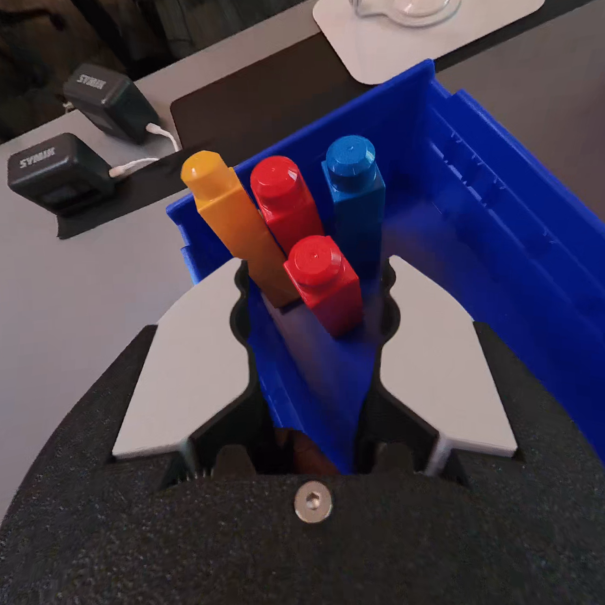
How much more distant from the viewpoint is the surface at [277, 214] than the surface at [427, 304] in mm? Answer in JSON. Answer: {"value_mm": 87}
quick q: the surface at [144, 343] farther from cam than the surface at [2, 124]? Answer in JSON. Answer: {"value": false}
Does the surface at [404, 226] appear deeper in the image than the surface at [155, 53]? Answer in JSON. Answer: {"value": false}
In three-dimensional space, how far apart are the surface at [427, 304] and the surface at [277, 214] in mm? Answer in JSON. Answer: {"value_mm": 115}
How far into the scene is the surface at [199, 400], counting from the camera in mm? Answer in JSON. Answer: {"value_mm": 73}
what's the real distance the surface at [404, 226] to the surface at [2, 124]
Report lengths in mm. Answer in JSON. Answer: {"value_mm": 561}
